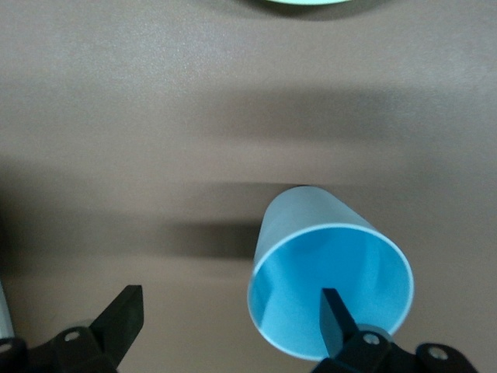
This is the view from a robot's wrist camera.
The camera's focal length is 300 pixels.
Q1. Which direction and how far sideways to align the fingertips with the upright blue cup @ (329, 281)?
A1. right 6.2 centimetres

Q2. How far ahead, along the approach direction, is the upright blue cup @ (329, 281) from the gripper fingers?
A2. 3.4 centimetres

